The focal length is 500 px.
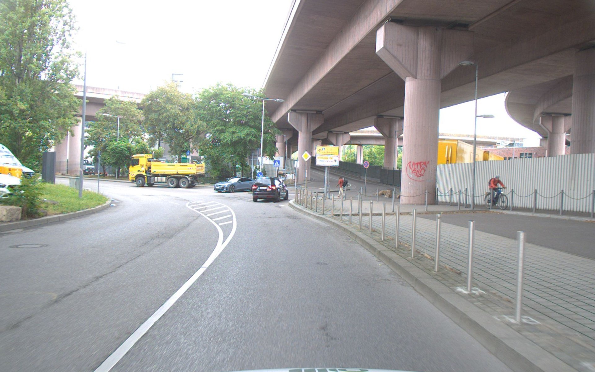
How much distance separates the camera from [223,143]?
62.9m

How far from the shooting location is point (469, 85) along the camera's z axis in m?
48.3

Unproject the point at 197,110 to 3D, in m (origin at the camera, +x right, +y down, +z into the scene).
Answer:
(-13.03, -8.54, 62.22)

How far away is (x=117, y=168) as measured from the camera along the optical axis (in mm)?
69222

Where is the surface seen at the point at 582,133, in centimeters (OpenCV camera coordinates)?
(1778, -298, 3177)

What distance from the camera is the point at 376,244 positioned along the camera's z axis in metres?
11.7

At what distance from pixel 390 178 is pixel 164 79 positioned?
34021 mm

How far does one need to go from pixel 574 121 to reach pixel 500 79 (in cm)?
1327

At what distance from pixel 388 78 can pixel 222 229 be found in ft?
163

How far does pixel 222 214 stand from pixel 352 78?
2820 centimetres

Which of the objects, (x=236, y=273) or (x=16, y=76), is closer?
(x=236, y=273)

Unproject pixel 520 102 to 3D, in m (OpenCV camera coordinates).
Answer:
(30.92, -10.82, 70.85)

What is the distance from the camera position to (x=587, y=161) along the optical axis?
22515 mm

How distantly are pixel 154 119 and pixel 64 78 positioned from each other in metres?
14.8

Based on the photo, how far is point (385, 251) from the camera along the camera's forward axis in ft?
34.7

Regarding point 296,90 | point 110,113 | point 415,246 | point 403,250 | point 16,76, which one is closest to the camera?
point 403,250

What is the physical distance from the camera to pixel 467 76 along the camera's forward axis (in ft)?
156

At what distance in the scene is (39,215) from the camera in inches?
669

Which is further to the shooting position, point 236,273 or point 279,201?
point 279,201

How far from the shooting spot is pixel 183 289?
723 cm

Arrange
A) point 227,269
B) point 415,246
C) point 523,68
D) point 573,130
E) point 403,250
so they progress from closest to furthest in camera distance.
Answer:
1. point 227,269
2. point 403,250
3. point 415,246
4. point 573,130
5. point 523,68

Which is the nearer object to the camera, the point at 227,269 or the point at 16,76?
the point at 227,269

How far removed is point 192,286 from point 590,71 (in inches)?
1272
